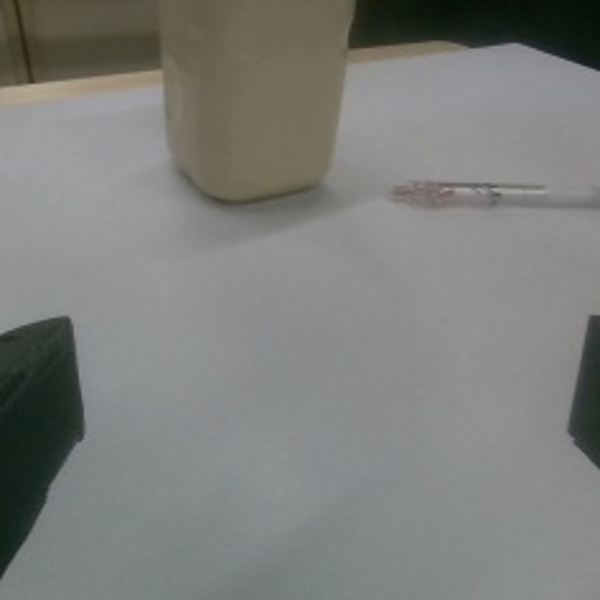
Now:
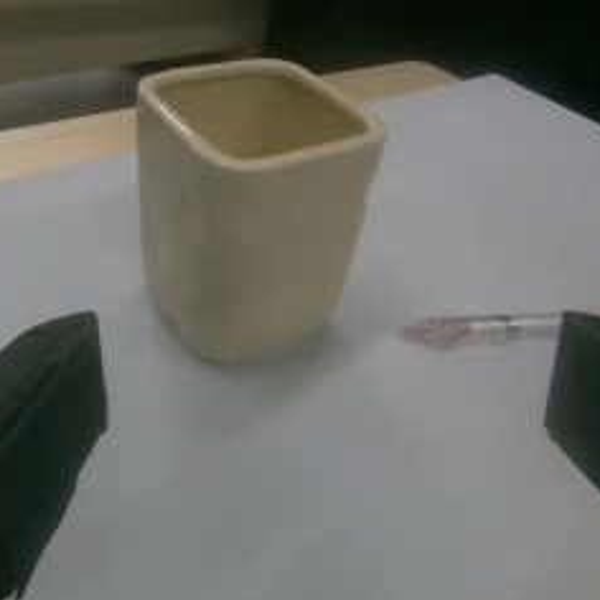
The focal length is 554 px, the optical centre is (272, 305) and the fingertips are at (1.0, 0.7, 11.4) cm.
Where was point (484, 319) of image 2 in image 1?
[469, 185]
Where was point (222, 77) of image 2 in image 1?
out of view
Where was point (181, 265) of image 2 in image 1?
[190, 107]
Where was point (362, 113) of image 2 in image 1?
out of view
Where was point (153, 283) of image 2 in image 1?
[175, 147]
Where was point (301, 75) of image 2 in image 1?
out of view
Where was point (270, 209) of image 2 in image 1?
[259, 39]
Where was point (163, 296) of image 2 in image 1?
[179, 152]
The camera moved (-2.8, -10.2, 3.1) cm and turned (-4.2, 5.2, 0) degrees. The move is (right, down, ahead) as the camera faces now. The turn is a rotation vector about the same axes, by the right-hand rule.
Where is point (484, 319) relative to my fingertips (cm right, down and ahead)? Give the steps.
Match in image 1: (469, 185)
Lens distortion: small
With the camera's turn undone = (469, 185) rotated by (4.2, -5.2, 0) degrees = (417, 146)
Shift in y = 146 - 319 = -173 px
Pixels from centre = 146 - 305 = -159 px
Depth = (focal length · move down - pixels from centre · move ahead) / shift = (554 · (-10.2) - (-159) · 3.1) / (-173) = (-5650.8 - (-492.9)) / (-173) = -5157.9 / (-173) = 29.8 cm
Right of the camera = (x - centre x) · depth / focal length = (484 - 272) · 29.8 / 554 = 11.4 cm
Down from the camera = (y - centre y) · depth / focal length = (319 - 305) · 29.8 / 554 = 0.8 cm
Offset = (right, down, depth) - fingertips = (11.4, 0.8, 29.8) - (1.0, 0.7, 11.4) = (10.4, 0.1, 18.4) cm
Between the fingers? no
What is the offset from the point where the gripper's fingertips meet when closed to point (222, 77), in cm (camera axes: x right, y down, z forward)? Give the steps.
Match in image 1: out of view, so can't triangulate
Depth ≈ 23.9 cm
Right of the camera = (x - centre x) · depth / focal length = (222 - 272) · 23.9 / 554 = -2.2 cm
Down from the camera = (y - centre y) · depth / focal length = (77 - 305) · 23.9 / 554 = -9.8 cm
Offset = (right, down, depth) - fingertips = (-2.2, -9.8, 23.9) - (1.0, 0.7, 11.4) = (-3.2, -10.5, 12.5) cm
Between the fingers? no
